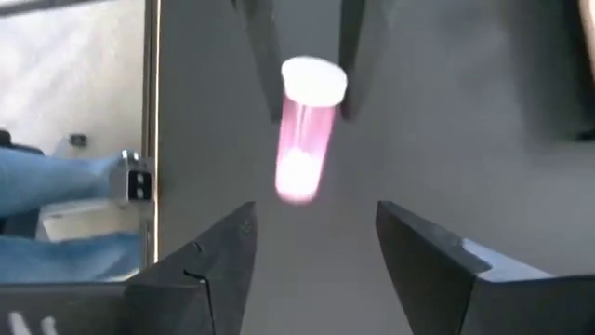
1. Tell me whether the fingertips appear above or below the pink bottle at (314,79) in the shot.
below
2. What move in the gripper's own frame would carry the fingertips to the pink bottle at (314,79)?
left 0.3 cm; up 4.5 cm; forward 2.6 cm
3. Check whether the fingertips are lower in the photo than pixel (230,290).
no
